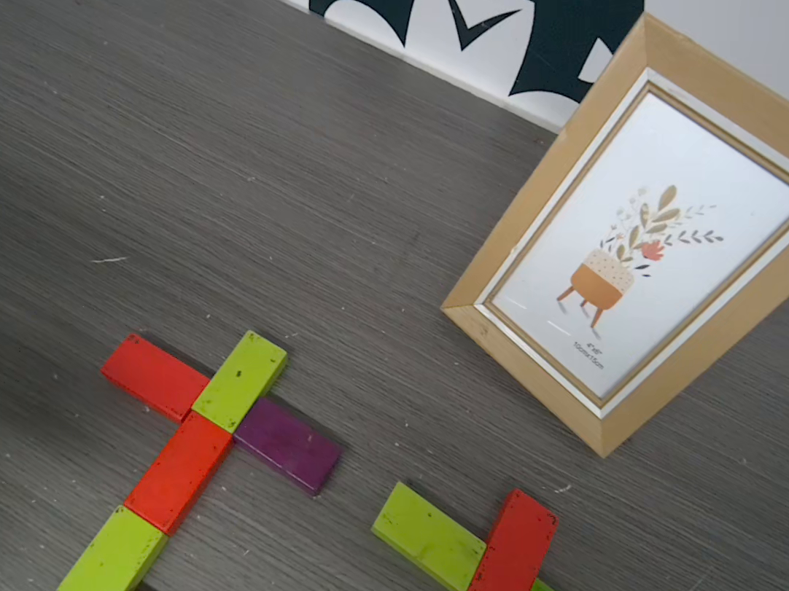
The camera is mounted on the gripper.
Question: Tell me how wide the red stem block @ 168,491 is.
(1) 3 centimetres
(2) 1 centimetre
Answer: (1)

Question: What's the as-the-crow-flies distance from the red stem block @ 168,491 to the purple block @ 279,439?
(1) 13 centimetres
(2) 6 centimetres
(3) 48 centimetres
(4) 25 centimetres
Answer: (2)

